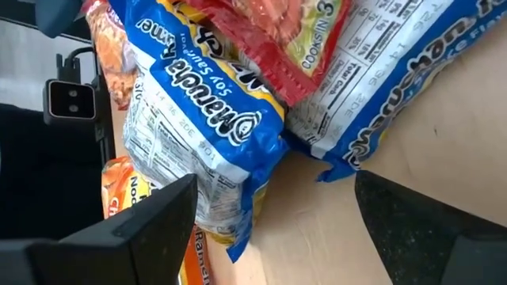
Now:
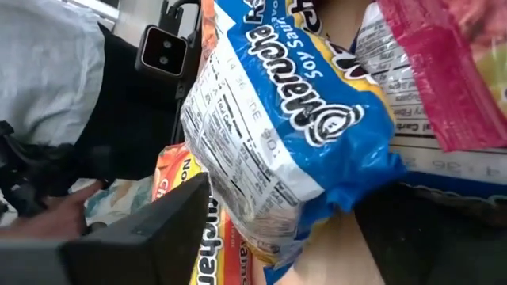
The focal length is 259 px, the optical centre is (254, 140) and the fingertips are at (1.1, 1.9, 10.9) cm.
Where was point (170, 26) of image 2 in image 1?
[71, 76]
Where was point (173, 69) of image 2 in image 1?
[85, 114]
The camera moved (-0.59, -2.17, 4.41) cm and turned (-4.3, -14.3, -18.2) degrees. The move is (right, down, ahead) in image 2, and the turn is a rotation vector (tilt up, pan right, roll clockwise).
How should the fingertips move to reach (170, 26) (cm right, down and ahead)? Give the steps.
In image 1: (71, 76)
Lens distortion: small
With the camera's turn undone = (71, 76) rotated by (4.3, 14.3, 18.2) degrees = (178, 24)
Disparity in x = 178 - 170 = 8 px, too small to triangulate
Depth by eye ≈ 28.2 cm
Right of the camera ≈ -9.2 cm
Down from the camera ≈ -12.6 cm
Offset = (right, down, depth) - fingertips = (-9.2, -12.6, 28.2) - (1.1, 1.9, 10.9) = (-10.3, -14.5, 17.3) cm
Between the fingers? no
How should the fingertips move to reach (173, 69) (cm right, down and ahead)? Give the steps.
In image 1: (85, 114)
Lens distortion: small
With the camera's turn undone = (85, 114) rotated by (4.3, 14.3, 18.2) degrees = (180, 61)
Disparity in y = 61 - 69 = -8 px, too small to triangulate
Depth by eye ≈ 27.8 cm
Right of the camera = (x - centre x) * depth / focal length = (173 - 254) * 27.8 / 259 = -8.7 cm
Down from the camera = (y - centre y) * depth / focal length = (69 - 140) * 27.8 / 259 = -7.6 cm
Offset = (right, down, depth) - fingertips = (-8.7, -7.6, 27.8) - (1.1, 1.9, 10.9) = (-9.8, -9.5, 16.9) cm
Between the fingers? no
